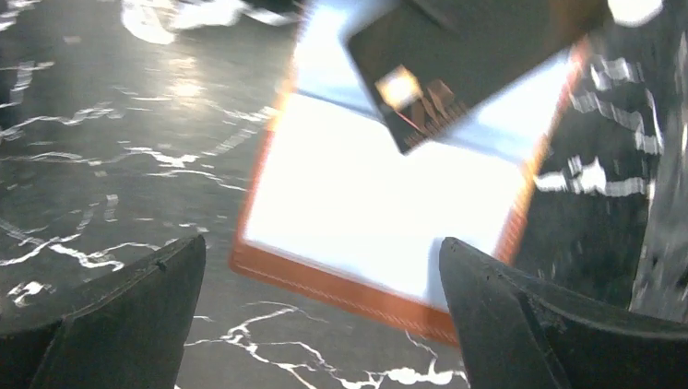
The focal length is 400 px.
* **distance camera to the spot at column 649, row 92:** 15.1 cm
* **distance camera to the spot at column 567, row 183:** 16.1 cm
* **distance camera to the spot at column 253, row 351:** 19.4 cm
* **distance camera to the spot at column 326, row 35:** 15.5 cm
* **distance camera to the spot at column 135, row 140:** 17.7 cm
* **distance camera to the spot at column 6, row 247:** 19.7 cm
